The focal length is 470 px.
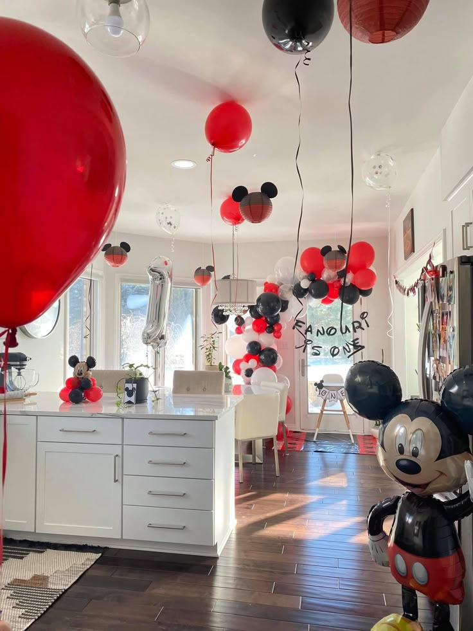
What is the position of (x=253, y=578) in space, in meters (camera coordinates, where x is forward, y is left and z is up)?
(2.44, -0.09, -1.37)

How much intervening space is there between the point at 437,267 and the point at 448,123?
46.5 inches

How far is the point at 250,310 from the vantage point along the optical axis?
18.3 feet

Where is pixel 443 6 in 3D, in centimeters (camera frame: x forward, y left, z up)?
(183, -81, 121)

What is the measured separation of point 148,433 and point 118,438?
0.19 m

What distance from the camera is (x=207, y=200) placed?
180 inches

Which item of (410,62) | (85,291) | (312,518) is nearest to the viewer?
(410,62)

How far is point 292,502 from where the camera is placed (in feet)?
11.8

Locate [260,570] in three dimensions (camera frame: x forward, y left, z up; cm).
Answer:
(253, -13, -137)

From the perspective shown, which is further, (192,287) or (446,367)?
(192,287)

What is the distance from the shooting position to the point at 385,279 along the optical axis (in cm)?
625

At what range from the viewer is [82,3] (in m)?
1.47

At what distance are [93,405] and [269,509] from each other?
148 centimetres

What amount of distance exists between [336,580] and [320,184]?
3002 mm

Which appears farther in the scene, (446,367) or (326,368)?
(326,368)

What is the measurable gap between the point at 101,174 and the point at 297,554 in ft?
8.38

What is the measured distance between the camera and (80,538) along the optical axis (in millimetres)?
2816

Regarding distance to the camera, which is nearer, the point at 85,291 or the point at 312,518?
the point at 312,518

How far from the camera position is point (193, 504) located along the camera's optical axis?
2.64 meters

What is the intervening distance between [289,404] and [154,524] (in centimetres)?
351

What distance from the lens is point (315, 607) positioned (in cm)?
218

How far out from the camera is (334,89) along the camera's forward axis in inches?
98.1

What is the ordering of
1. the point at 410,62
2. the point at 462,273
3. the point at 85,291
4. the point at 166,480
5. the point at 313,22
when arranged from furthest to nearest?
the point at 85,291 > the point at 166,480 > the point at 410,62 > the point at 462,273 > the point at 313,22
